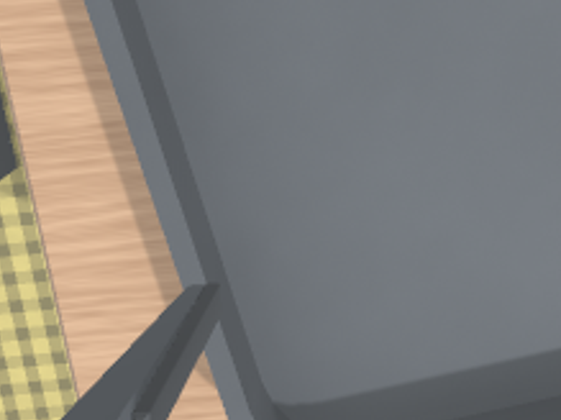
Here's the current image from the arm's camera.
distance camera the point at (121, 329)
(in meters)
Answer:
roughly 0.310 m
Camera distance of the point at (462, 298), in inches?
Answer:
roughly 11.3 in
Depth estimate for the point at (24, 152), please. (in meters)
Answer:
roughly 0.296 m
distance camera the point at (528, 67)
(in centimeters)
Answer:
roughly 26.1 cm
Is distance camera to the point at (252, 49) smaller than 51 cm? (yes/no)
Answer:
yes
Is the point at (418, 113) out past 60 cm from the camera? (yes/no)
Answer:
no
